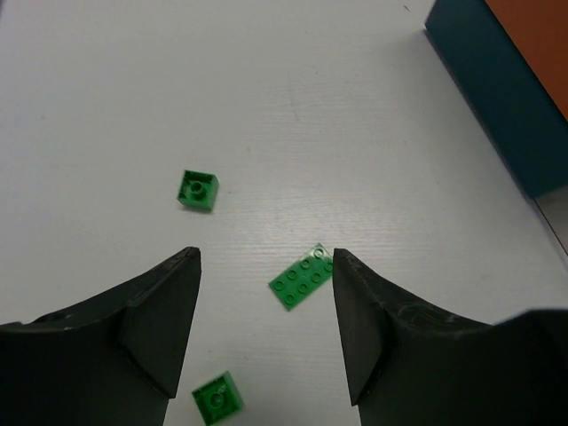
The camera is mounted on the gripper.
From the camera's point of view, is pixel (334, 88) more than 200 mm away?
yes
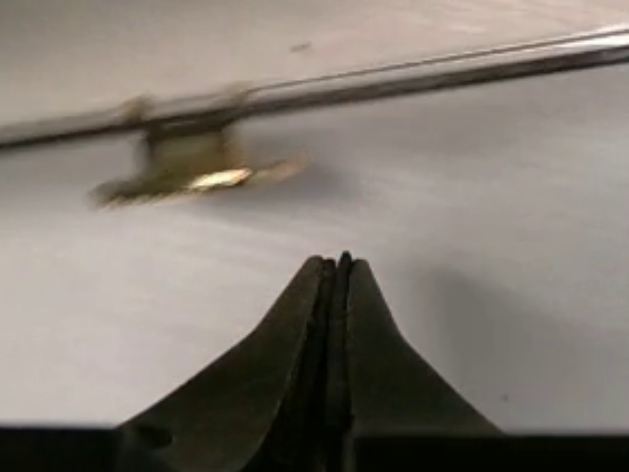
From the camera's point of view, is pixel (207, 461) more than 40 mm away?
yes
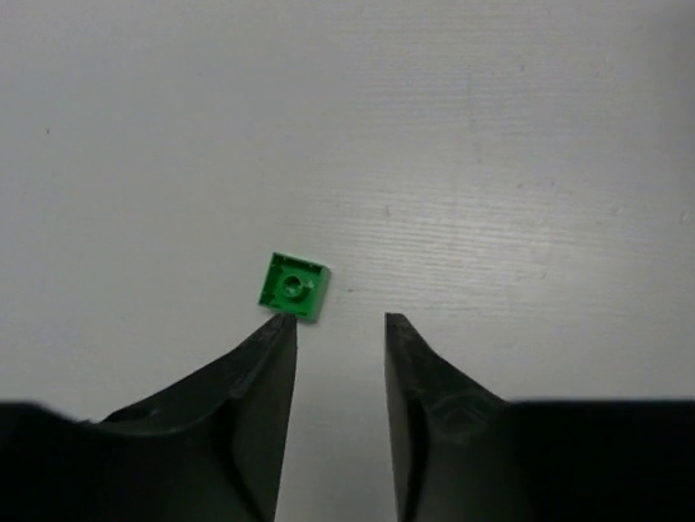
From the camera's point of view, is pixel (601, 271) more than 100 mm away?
yes
